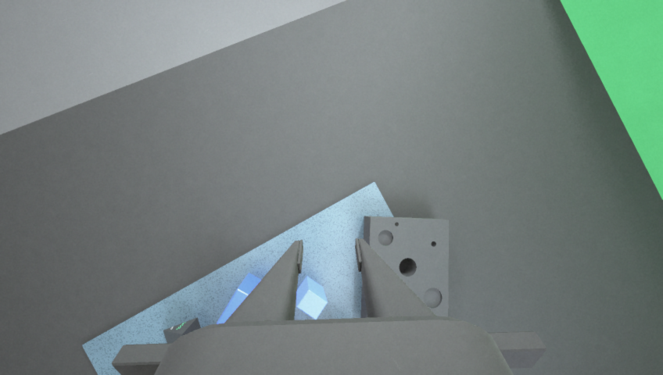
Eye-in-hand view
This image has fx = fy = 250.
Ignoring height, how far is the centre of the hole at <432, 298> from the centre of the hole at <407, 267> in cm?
5 cm.
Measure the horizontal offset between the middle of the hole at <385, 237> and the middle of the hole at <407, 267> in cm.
5 cm.
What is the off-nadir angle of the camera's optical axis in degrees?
9°.
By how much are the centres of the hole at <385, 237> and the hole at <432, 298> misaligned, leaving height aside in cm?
9 cm.
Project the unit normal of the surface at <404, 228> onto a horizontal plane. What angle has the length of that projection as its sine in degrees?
0°.
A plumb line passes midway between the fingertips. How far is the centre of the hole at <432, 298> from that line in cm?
18 cm.
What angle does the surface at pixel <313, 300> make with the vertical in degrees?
89°.
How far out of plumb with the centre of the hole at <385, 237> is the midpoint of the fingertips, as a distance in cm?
9 cm.
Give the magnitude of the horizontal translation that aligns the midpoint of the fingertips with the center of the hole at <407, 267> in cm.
13 cm.
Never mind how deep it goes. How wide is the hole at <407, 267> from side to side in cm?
2 cm.
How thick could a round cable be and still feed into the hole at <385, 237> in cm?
2 cm.
